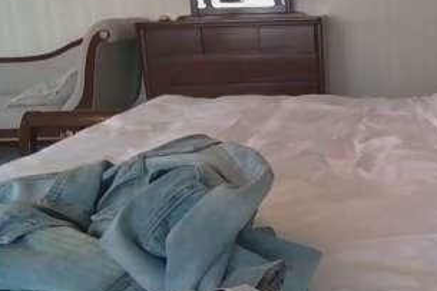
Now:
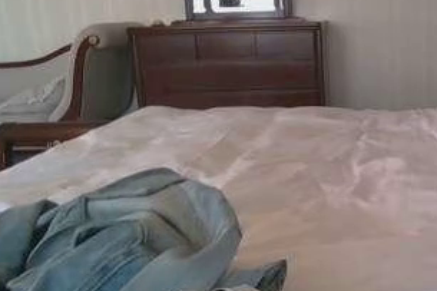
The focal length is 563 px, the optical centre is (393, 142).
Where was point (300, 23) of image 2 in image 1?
[300, 18]
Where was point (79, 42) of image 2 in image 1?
[90, 36]
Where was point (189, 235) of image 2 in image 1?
[231, 180]
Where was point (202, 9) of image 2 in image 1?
[203, 4]
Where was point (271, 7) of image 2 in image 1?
[271, 3]
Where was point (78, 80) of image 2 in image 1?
[89, 73]
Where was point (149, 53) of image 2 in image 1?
[156, 47]
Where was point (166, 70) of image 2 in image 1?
[173, 64]
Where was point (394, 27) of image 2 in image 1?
[392, 22]
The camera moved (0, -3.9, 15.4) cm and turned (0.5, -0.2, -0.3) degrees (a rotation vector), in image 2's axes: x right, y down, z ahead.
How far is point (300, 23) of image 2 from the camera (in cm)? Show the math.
Match in image 1: (300, 18)
Lens distortion: small
Without the rotation = (300, 18) rotated by (-0.5, 0.2, 0.3) degrees = (303, 23)
Shift in x = 303 - 300 = 3 px, too small to triangulate
Estimated depth ~ 345.1 cm
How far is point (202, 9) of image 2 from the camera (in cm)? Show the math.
Match in image 1: (203, 4)
Lens distortion: small
Without the rotation = (203, 4) rotated by (-0.5, 0.2, 0.3) degrees = (206, 8)
Shift in x = 206 - 202 = 4 px, too small to triangulate
Estimated depth ~ 384.2 cm
